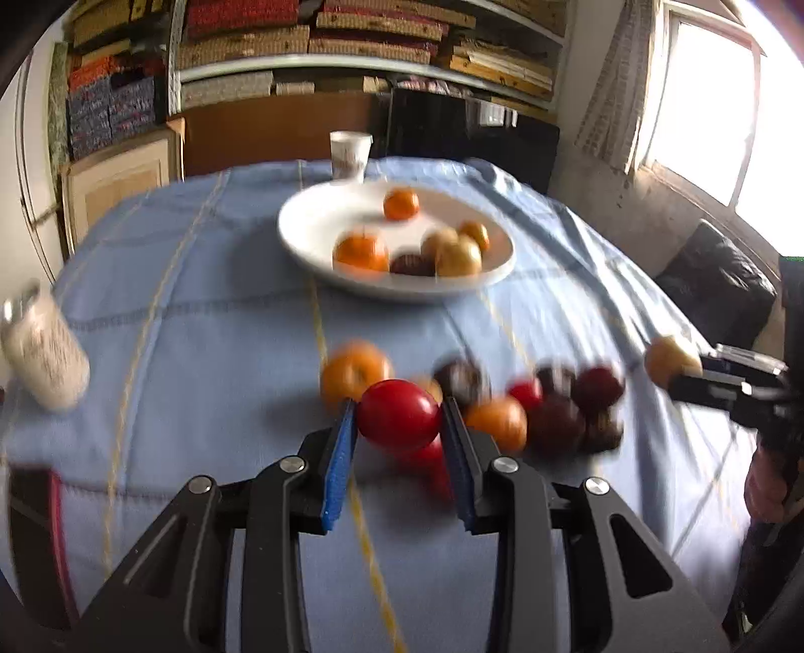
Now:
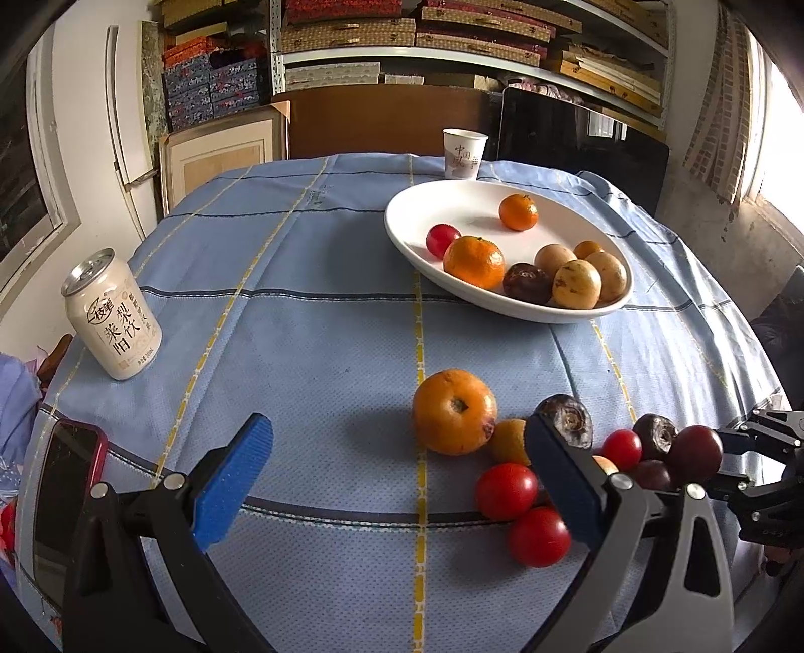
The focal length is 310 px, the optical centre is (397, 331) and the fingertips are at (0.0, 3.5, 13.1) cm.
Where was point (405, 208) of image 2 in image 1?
[294, 214]
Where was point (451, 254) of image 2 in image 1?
[338, 252]
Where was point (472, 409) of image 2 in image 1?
[371, 377]
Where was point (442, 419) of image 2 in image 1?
[347, 390]
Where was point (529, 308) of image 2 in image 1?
[415, 289]
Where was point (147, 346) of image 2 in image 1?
[79, 374]
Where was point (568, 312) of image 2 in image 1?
[452, 287]
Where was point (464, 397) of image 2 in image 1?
[362, 368]
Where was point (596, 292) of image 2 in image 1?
[477, 267]
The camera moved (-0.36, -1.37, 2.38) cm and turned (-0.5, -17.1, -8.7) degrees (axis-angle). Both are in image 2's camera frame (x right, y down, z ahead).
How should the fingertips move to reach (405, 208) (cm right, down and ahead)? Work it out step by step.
Match in image 1: (294, 214)
Lens distortion: small
Without the rotation = (294, 214) rotated by (0.5, 17.1, 8.7) degrees = (408, 209)
Parallax in x = 408 - 405 = 3 px, too small to triangulate
Estimated depth ≈ 30.1 cm
Right of the camera ≈ 0.8 cm
Down from the camera ≈ -12.6 cm
From the fingertips = (right, down, depth) - fingertips = (0.8, -12.6, 30.1) - (0.0, 3.5, 13.1) = (0.8, -16.1, 17.0) cm
Would the fingertips close on that exact spot? no
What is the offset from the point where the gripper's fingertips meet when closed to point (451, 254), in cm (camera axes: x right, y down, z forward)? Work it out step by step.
Match in image 1: (338, 252)
Lens distortion: small
Without the rotation = (338, 252) rotated by (0.5, 17.1, 8.7) degrees = (444, 249)
Parallax in x = 444 - 451 = -7 px, too small to triangulate
Estimated depth ≈ 21.8 cm
Right of the camera = (x - centre x) × depth / focal length = (451 - 397) × 21.8 / 310 = 3.8 cm
Down from the camera = (y - centre y) × depth / focal length = (254 - 331) × 21.8 / 310 = -5.4 cm
From the fingertips = (right, down, depth) - fingertips = (3.8, -5.4, 21.8) - (0.0, 3.5, 13.1) = (3.8, -8.9, 8.7) cm
Would the fingertips close on that exact spot? no
